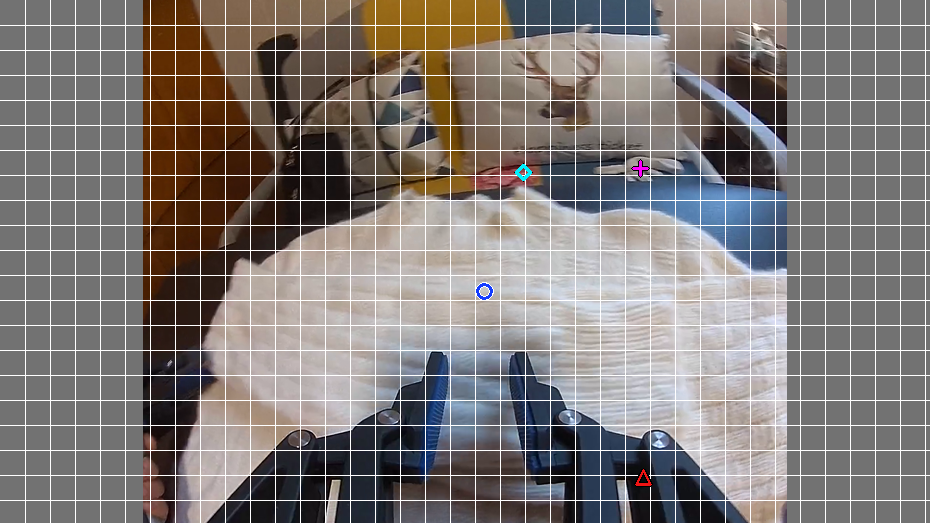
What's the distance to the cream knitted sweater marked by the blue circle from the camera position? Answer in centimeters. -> 17.1
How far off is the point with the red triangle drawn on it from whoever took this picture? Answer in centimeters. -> 5.0
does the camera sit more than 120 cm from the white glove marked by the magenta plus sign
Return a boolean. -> false
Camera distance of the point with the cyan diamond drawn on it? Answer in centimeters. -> 60.8
